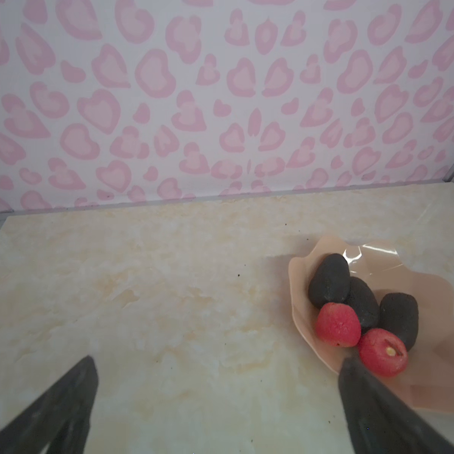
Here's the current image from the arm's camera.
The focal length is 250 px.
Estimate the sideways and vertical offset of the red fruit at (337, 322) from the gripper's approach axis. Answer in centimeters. 16.0 cm right, 16.5 cm down
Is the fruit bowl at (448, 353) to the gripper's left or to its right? right
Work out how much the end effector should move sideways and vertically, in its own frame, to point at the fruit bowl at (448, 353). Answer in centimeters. 31.4 cm right, 20.7 cm down
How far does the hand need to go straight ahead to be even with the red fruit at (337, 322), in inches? about 7.1 in
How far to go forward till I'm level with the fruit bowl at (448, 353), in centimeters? about 16.7 cm
